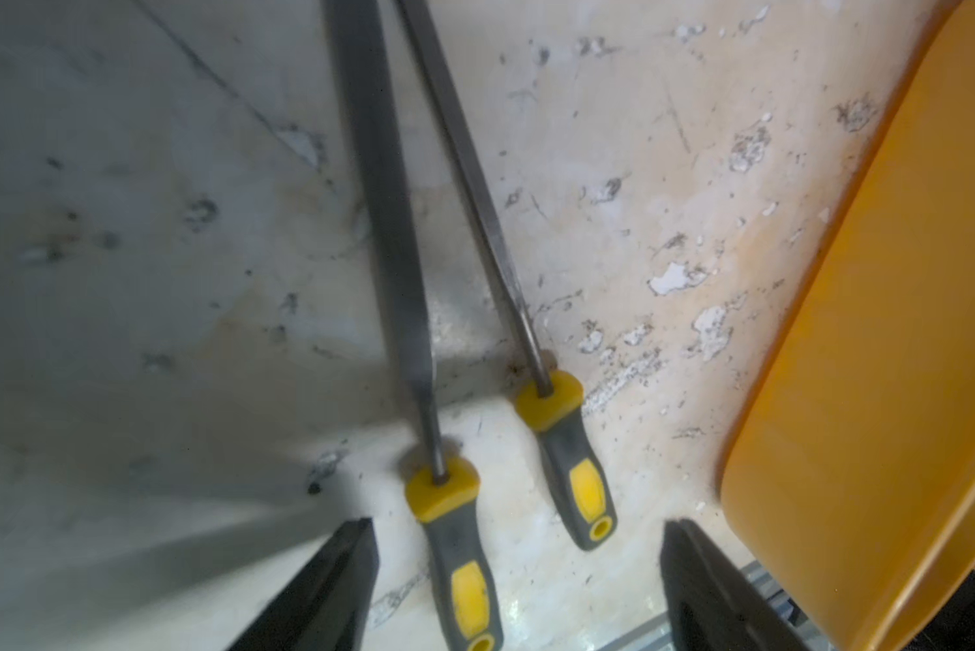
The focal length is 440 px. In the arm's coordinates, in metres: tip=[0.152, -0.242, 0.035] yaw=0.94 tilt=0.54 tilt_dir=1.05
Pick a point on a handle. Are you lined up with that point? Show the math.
Handle: pixel (553, 414)
Where the gripper would land: (477, 463)
Offset right in the picture ≈ 0.017 m
Offset up in the picture ≈ 0.016 m
Picture right, in the arm's axes = (cos(yaw), sin(yaw)) = (cos(0.94), sin(0.94)) = (0.590, 0.808)
Picture up, in the arm's axes = (-sin(yaw), cos(yaw)) = (-0.808, 0.590)
Move = offset right × picture right + offset up × picture up = 0.017 × (0.590, 0.808) + 0.016 × (-0.808, 0.590) = (-0.003, 0.023) m
Target = tip + move = (0.152, -0.242) + (-0.003, 0.023) = (0.149, -0.219) m
Length of the move = √((-0.003)² + 0.023²) = 0.023 m
Lined up (within 0.02 m)? 0.023 ≥ 0.02, so no
